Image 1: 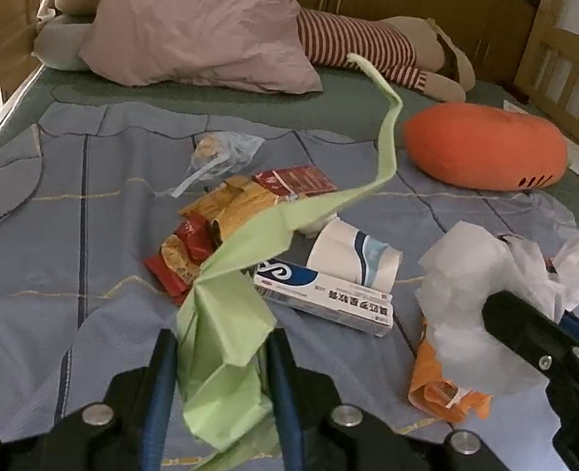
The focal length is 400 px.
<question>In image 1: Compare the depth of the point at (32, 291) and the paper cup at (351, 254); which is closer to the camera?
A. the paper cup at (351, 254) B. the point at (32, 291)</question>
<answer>B</answer>
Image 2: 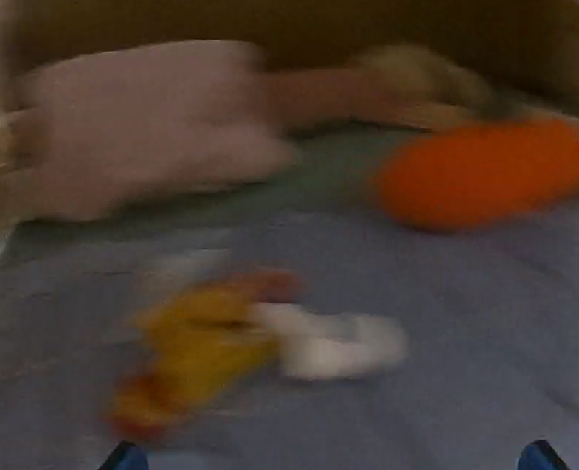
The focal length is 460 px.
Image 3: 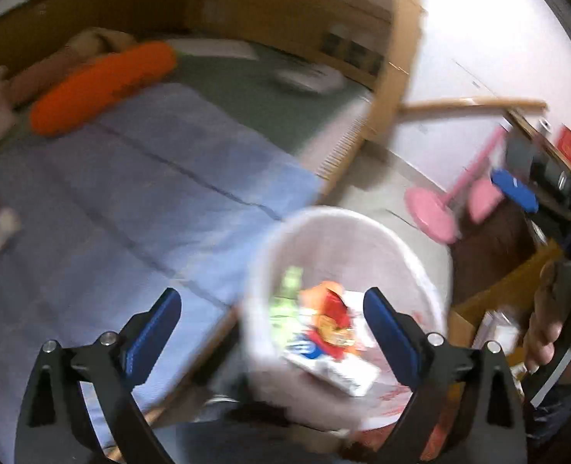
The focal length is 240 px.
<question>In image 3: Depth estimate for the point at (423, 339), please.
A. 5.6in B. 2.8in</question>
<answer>B</answer>
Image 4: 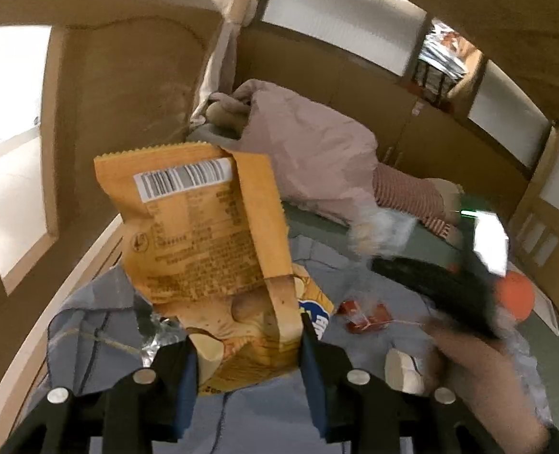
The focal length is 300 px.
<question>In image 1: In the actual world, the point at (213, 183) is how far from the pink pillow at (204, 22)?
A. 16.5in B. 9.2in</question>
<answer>A</answer>
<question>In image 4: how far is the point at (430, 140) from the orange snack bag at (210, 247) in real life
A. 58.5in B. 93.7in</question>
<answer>A</answer>
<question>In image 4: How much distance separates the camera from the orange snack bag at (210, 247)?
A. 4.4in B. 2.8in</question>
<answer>A</answer>
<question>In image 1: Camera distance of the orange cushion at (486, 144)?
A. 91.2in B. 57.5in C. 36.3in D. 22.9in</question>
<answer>D</answer>
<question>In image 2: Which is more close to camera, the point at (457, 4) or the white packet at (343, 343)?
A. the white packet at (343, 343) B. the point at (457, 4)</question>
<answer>A</answer>
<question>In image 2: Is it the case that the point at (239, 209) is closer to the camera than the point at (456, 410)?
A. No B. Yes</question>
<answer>A</answer>
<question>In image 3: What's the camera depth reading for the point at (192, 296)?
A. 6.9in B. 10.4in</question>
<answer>B</answer>
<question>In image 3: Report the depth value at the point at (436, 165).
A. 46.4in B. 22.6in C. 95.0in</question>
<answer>A</answer>
